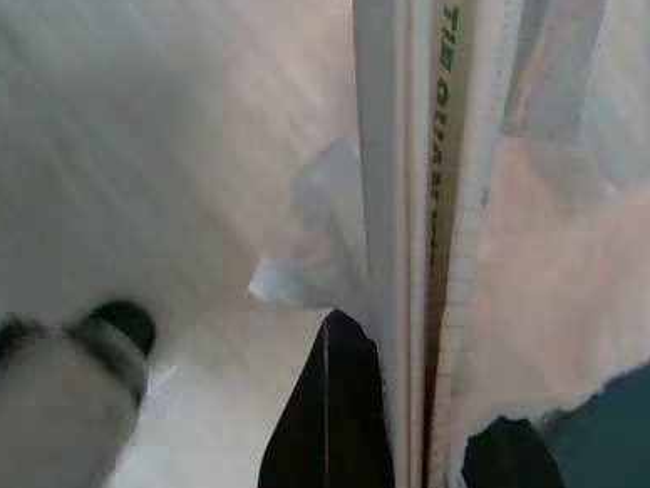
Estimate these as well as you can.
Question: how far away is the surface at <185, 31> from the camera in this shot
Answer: 64.7 cm

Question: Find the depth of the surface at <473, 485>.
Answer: 6.9 cm

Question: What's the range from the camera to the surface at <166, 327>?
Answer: 64.2 cm

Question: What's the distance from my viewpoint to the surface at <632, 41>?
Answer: 72.5 cm

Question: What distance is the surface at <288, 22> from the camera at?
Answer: 66.1 cm

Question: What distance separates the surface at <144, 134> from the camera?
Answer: 63.9 cm

